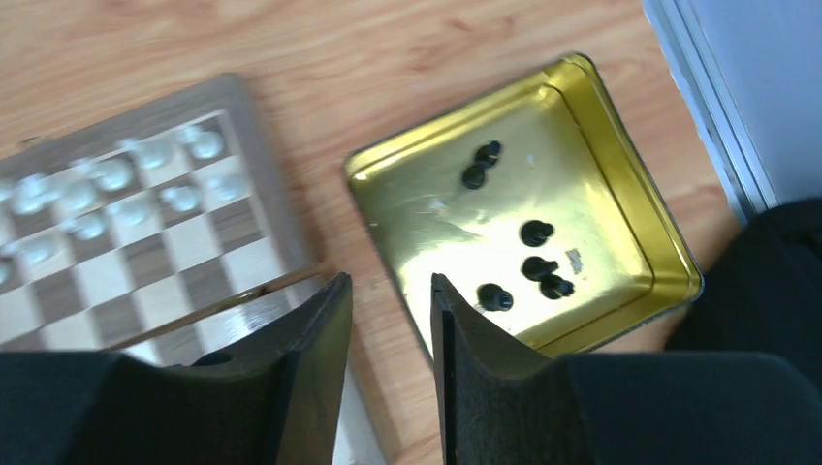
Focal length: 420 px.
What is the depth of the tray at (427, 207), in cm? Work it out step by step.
Actual size: about 17.8 cm
Opposite edges: (396, 288), (646, 169)
Apparent size = sqrt((646 - 396)^2 + (288 - 169)^2) = 277 px
Distance = focal length * actual size / apparent size = 420 * 17.8 / 277 = 27.0 cm
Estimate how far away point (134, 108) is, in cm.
27.7
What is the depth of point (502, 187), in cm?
30.1
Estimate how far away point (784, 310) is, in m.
0.240
